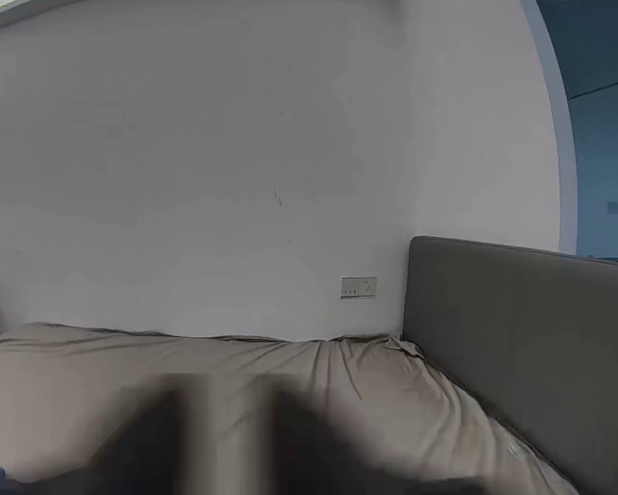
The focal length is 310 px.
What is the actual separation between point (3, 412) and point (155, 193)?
1072 millimetres

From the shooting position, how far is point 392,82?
144.5 cm

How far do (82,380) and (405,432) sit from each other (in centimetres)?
103.6

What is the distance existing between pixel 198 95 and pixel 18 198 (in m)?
1.087

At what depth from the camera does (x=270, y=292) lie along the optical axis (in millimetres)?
1407

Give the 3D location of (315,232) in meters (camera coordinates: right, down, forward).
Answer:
(0.030, -0.065, 1.424)

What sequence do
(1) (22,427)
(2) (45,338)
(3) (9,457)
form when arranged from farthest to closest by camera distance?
(2) (45,338) > (1) (22,427) > (3) (9,457)

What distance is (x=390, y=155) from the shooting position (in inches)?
57.80

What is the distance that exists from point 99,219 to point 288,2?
146.1cm

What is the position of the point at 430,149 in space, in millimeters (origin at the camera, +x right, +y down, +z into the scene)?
(577, -437, 1362)

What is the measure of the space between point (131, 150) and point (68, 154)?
35.2 cm

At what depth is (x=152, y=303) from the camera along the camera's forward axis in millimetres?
1300

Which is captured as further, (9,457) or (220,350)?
(220,350)

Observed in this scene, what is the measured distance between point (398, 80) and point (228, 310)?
141.7cm

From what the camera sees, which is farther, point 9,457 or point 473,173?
point 473,173

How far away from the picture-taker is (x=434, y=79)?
1242 mm

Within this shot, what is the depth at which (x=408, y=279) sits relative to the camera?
1489 mm

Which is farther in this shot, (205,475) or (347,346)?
(347,346)

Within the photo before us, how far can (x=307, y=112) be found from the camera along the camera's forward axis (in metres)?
1.370

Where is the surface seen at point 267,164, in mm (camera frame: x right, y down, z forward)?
(-173, -368, 1354)

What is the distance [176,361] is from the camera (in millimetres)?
1081

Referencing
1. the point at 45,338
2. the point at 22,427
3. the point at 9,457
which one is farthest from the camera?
the point at 45,338

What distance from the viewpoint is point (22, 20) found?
964mm
